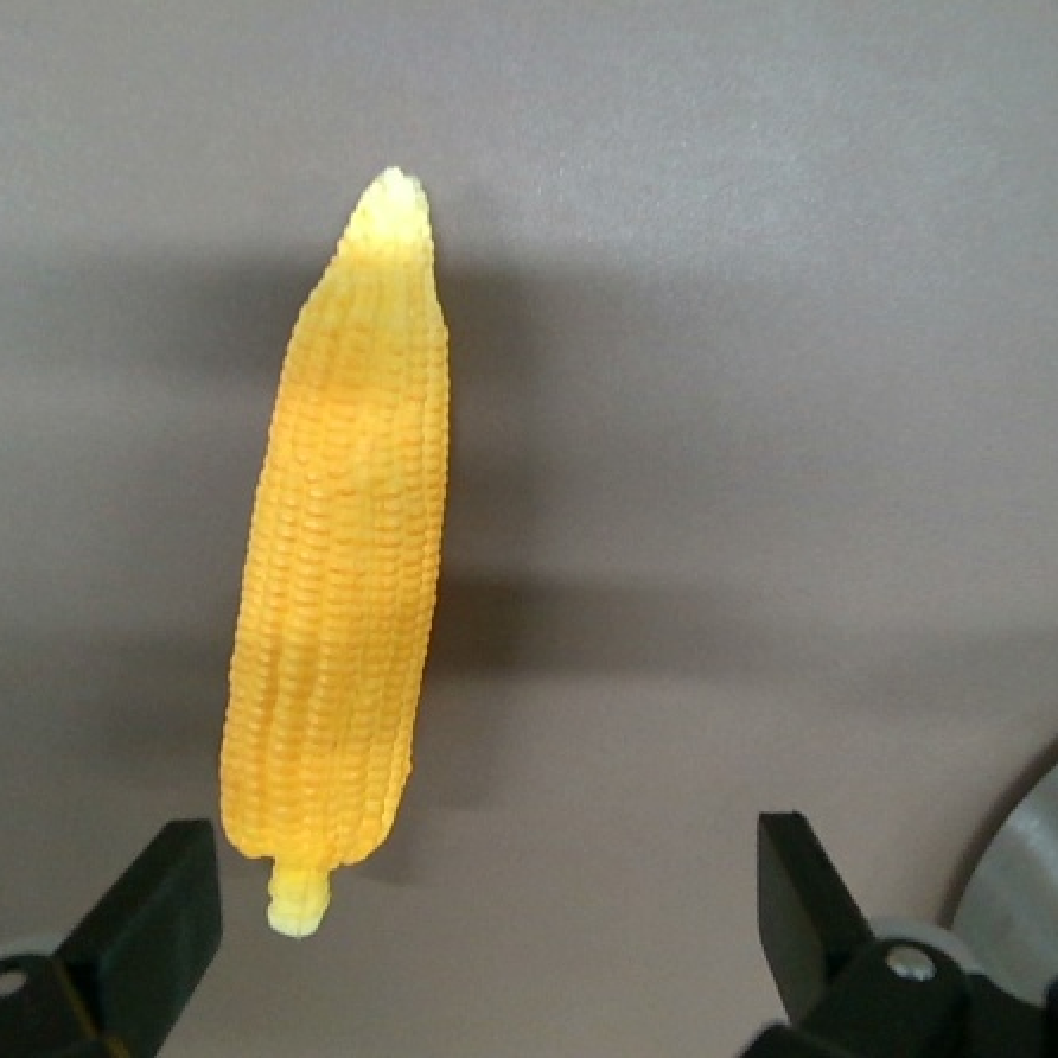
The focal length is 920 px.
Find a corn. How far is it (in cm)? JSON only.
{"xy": [342, 561], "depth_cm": 21.7}
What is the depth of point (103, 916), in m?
0.117
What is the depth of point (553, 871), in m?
0.280
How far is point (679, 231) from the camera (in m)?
0.232
